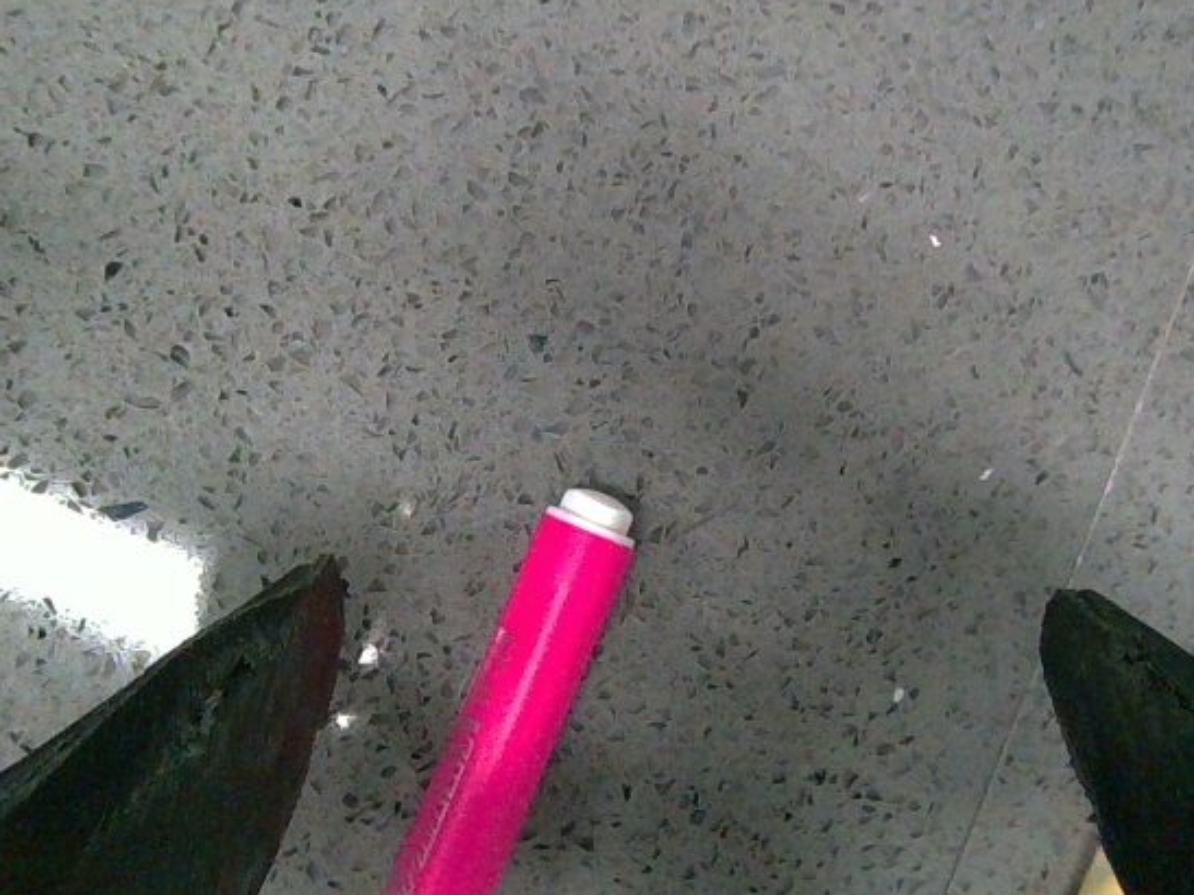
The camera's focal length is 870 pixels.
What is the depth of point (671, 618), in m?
0.137
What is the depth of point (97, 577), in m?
0.119
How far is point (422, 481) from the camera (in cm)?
13.0
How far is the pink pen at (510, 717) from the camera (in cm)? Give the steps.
Physical span ≈ 1.4 cm
Edges: (466, 699), (557, 736)
Apparent span = √((557 - 466)² + (736 - 699)²) = 98 px
Depth = focal length · physical span / apparent span = 870 · 1.4 / 98 = 12.4 cm
